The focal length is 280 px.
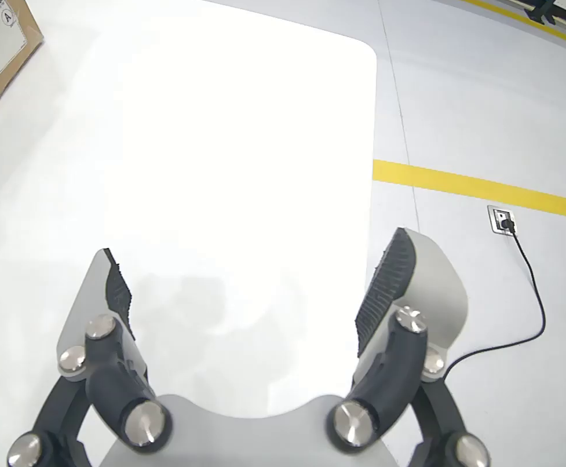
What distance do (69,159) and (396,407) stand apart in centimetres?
30.4

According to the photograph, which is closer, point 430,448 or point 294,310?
point 430,448

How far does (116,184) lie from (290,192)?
16.0cm

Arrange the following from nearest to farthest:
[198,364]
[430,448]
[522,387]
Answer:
1. [430,448]
2. [198,364]
3. [522,387]

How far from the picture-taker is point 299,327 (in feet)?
0.76

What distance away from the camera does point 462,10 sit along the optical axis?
5.325 ft

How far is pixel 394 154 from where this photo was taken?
3.730ft

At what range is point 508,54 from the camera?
60.89 inches

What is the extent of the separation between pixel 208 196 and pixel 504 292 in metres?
1.14

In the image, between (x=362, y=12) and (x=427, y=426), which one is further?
(x=362, y=12)

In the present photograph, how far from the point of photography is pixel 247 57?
325 mm

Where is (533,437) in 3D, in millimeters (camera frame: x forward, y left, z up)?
(815, -728, -592)

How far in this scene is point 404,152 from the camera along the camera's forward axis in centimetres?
114.9

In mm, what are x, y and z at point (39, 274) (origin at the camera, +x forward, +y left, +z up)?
(206, 192, -34)

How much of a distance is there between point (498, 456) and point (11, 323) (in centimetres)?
112.2

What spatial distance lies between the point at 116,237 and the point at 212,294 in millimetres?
95

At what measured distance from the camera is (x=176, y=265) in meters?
0.23

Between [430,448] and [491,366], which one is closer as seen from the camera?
[430,448]

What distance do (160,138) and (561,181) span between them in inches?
67.06

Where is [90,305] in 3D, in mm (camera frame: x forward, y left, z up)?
(87, 62, -24)

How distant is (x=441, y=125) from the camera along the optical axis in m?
1.24

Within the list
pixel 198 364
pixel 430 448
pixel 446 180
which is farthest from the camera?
pixel 446 180

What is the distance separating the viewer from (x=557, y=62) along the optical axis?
5.350 ft
